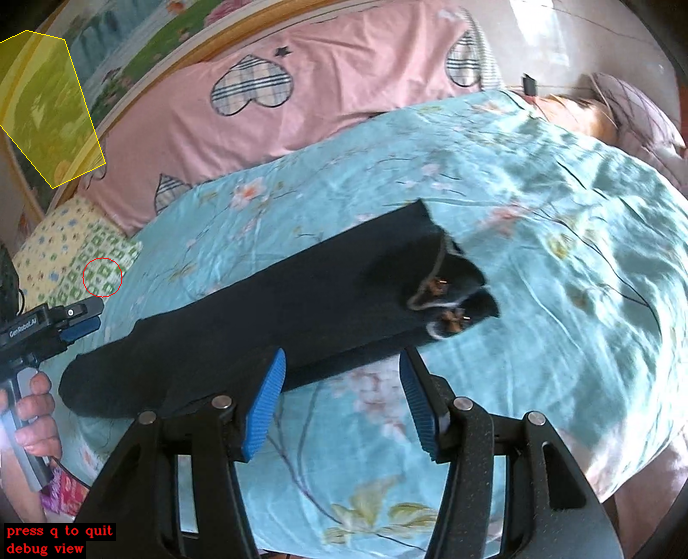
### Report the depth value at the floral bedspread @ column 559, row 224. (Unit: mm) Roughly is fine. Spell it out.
one hundred fifty-seven millimetres

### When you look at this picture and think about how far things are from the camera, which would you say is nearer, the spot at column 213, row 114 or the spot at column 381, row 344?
the spot at column 381, row 344

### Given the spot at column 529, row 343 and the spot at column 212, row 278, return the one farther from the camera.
the spot at column 212, row 278

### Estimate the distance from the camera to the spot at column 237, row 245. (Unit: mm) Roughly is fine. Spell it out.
four hundred nine millimetres

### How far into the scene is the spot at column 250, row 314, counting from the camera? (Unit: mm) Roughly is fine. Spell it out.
two hundred thirty-one millimetres

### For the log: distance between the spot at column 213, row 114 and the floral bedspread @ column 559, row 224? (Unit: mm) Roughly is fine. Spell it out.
seven hundred twenty-eight millimetres

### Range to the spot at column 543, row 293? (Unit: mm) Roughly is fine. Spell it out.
one hundred thirty-eight millimetres

